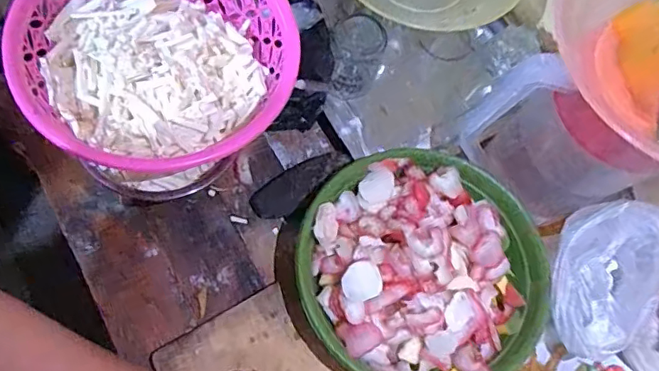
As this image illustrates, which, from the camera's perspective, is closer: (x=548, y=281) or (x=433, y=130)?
(x=548, y=281)

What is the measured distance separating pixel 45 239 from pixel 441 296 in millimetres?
1230

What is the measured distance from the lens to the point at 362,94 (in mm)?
716

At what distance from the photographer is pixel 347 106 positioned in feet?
2.282

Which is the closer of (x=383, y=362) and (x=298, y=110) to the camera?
(x=383, y=362)

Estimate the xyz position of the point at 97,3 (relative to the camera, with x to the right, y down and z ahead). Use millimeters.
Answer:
(-235, -184, 534)

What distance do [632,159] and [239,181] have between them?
38.5cm

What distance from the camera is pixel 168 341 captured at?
1.834 ft

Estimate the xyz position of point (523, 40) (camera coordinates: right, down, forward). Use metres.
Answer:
(0.217, -0.165, 0.668)

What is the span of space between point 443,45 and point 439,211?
266mm

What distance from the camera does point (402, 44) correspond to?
748 millimetres

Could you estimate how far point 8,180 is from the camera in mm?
1412

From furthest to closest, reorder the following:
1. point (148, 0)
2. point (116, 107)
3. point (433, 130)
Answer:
point (433, 130), point (148, 0), point (116, 107)

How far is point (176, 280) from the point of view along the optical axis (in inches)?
23.00

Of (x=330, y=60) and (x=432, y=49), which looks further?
(x=432, y=49)

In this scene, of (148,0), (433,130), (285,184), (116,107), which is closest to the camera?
(116,107)

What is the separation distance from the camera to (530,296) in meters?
0.574

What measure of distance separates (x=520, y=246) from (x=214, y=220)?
1.064ft

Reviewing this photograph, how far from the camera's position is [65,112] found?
48.8 cm

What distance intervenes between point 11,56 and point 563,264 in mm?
544

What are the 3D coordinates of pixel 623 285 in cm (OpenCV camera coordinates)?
(28.0, 9.6, 57.9)

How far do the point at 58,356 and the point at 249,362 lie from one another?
190 millimetres

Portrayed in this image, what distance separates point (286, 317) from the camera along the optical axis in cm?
57.3
